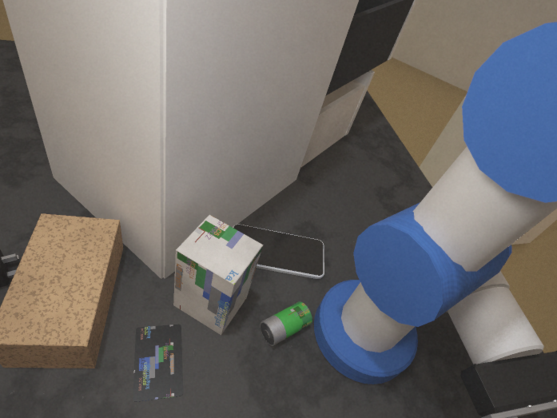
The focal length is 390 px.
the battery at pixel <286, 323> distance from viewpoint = 49.0 cm
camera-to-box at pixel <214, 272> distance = 40.9 cm
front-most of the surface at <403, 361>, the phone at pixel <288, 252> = The surface at <403, 361>
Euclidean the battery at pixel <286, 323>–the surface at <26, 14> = 44.3 cm
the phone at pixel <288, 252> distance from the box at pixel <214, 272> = 20.4 cm
